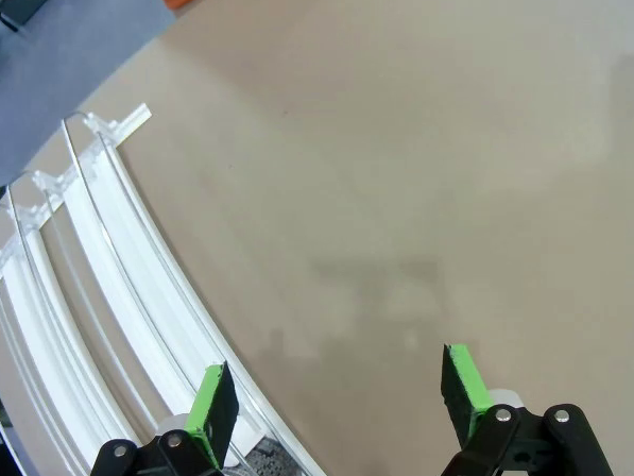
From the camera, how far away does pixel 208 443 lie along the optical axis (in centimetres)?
9.9

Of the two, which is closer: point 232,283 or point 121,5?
point 232,283

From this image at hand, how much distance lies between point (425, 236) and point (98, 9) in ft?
5.781

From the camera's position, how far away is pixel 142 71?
30.1 cm

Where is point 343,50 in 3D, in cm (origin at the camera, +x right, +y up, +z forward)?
(1.9, 14.4, 27.0)

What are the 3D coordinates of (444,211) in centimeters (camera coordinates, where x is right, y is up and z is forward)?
(8.2, 1.7, 23.9)

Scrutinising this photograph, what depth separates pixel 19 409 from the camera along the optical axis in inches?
10.67

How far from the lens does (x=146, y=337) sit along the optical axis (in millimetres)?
254

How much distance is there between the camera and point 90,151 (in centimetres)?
29.2

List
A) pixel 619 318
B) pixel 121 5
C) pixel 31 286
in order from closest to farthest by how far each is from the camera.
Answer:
pixel 619 318
pixel 31 286
pixel 121 5

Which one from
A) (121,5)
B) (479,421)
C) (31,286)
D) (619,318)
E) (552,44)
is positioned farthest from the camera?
(121,5)

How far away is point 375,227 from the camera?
0.245 metres

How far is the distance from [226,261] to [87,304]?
0.129 metres

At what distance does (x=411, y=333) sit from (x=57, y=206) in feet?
1.021

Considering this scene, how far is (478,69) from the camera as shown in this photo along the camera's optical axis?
0.824 feet

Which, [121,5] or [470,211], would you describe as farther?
[121,5]

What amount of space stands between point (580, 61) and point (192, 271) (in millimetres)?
347

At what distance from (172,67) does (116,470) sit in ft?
1.015

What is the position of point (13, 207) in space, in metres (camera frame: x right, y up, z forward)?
(-0.309, 0.035, 0.304)

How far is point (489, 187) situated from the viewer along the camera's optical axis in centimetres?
23.7

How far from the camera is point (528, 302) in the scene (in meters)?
0.221

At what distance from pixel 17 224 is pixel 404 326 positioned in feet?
1.195

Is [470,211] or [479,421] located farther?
[470,211]
